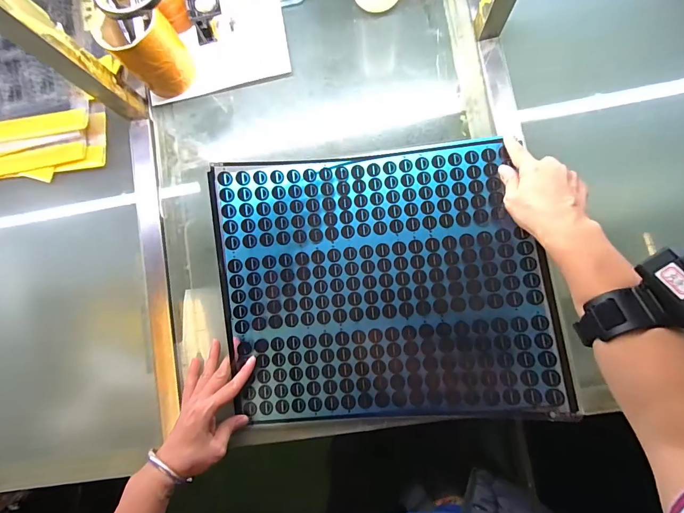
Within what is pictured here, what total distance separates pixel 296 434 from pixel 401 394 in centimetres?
15.2

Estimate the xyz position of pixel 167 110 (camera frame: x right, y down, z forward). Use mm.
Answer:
(-260, -218, 517)

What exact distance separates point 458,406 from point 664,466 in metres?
0.191

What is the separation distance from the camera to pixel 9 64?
520 millimetres

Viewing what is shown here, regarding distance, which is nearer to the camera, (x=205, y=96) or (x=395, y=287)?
(x=395, y=287)

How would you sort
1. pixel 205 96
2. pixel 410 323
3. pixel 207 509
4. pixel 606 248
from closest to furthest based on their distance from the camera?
pixel 606 248 → pixel 410 323 → pixel 205 96 → pixel 207 509

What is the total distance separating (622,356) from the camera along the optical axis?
288mm

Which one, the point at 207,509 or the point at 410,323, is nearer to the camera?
the point at 410,323

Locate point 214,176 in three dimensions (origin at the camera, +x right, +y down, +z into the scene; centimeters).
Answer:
(-15.8, -9.9, 42.7)

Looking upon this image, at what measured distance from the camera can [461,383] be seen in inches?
16.49

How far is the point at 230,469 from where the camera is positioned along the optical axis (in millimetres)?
1344

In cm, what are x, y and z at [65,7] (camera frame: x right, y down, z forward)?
(-42.6, -38.3, 53.2)

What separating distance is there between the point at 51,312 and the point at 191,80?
58.1 centimetres

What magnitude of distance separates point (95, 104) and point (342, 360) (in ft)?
1.693

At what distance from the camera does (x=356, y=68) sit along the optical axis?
1.623 ft

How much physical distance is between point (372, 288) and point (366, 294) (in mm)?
11

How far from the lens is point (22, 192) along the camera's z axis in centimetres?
104.8

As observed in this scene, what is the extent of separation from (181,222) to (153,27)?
0.242m

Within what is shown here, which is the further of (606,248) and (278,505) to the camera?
(278,505)

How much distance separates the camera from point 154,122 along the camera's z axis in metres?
0.513

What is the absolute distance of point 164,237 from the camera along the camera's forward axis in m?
0.495

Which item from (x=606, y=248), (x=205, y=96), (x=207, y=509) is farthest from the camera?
(x=207, y=509)

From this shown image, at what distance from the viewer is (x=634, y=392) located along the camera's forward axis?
27.8cm
